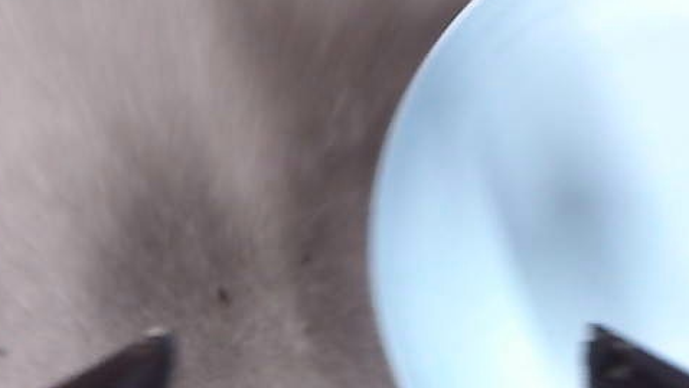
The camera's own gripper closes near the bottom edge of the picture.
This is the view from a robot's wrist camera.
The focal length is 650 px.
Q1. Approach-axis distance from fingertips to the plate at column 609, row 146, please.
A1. 9.8 cm.

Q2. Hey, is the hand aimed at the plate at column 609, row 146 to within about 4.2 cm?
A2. No.

